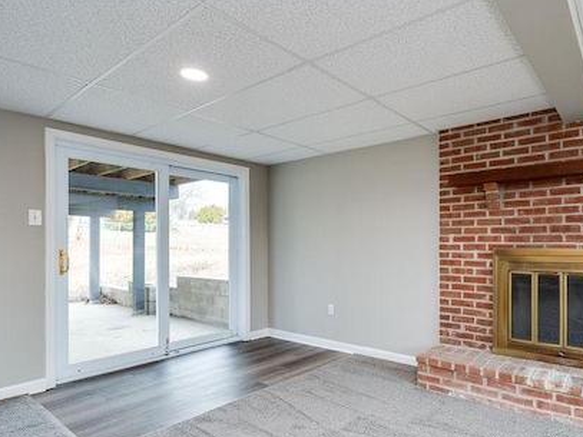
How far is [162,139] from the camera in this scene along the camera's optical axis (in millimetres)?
4068

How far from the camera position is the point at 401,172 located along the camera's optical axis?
12.1ft

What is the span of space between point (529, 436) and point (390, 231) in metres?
2.17

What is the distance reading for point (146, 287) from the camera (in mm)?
4132

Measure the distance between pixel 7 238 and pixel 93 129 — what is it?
1.15 meters

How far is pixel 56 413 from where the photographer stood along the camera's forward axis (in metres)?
2.85

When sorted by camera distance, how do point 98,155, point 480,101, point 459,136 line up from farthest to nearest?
1. point 98,155
2. point 459,136
3. point 480,101

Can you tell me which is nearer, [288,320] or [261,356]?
[261,356]

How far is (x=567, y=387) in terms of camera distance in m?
2.07

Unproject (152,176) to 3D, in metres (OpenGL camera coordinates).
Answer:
(-1.39, 0.41, -4.21)

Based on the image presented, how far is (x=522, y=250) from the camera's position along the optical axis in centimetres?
270

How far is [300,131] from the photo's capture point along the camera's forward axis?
3575 millimetres

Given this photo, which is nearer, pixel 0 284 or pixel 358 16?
pixel 358 16

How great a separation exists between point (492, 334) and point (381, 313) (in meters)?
1.17

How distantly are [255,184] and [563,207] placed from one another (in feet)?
11.5

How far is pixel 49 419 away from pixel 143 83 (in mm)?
2357

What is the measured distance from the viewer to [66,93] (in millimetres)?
2970

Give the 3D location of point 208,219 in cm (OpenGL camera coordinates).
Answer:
(-92, -4, -461)

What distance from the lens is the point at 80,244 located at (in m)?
3.71

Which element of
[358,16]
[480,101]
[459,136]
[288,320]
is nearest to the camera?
[358,16]

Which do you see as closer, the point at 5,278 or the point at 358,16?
the point at 358,16

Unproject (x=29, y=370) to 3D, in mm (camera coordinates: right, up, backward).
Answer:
(-2068, -1245, -3314)

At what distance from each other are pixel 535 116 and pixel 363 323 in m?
2.56
